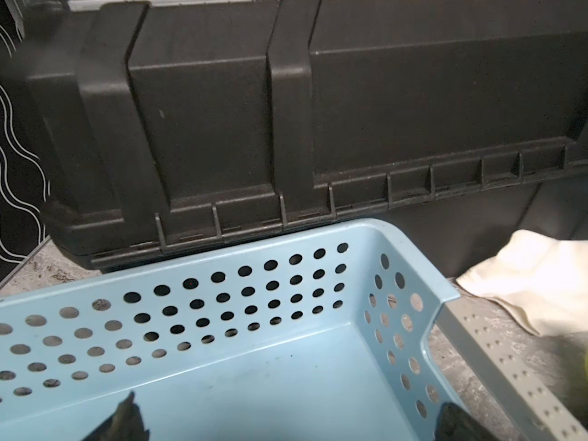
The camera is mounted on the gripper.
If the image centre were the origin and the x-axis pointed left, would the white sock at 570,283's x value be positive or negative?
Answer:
Negative.
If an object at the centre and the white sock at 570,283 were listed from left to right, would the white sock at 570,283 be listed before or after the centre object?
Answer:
After.
